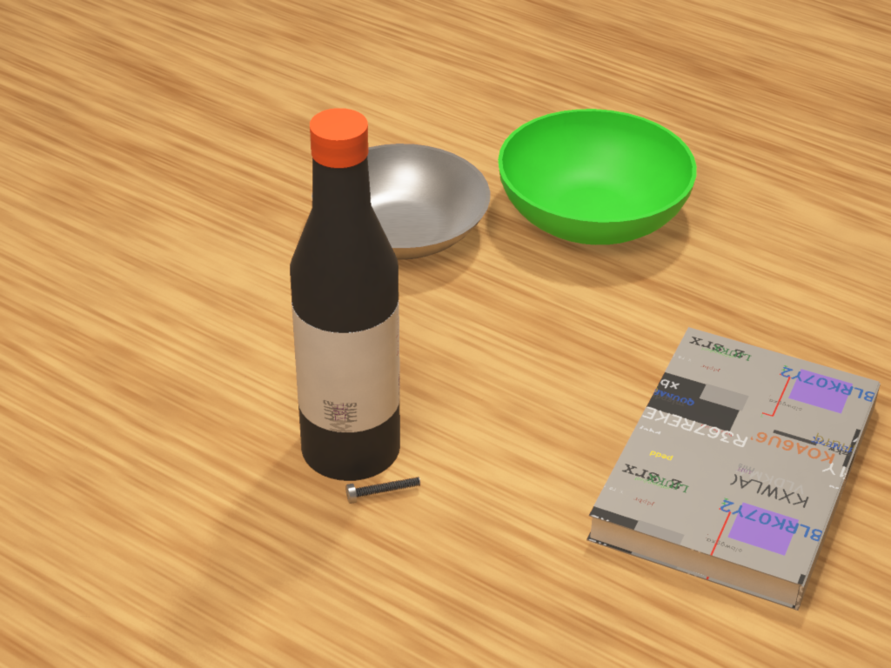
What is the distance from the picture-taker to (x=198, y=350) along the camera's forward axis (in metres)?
1.07

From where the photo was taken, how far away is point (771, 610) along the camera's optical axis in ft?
2.99

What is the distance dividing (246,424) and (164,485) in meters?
0.07

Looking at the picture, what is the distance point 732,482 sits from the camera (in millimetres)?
956

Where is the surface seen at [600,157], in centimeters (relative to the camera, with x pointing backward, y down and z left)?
(-121.7, -12.9, -11.4)

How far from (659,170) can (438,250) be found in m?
0.19

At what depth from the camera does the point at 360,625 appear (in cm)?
90.0

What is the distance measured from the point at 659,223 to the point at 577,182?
103 millimetres

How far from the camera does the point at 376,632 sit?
0.90 metres

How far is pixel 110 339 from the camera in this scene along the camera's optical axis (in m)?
1.08

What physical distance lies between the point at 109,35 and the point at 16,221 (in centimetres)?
25.9

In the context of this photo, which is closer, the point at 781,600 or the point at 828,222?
the point at 781,600

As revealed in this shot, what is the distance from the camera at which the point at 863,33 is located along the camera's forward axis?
54.51 inches

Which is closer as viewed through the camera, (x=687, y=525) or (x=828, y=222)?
(x=687, y=525)

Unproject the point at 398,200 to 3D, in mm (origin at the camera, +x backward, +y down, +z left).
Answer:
(-1191, -96, 34)

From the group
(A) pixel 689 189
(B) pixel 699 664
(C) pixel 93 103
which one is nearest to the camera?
(B) pixel 699 664

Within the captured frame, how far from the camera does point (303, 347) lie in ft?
3.05
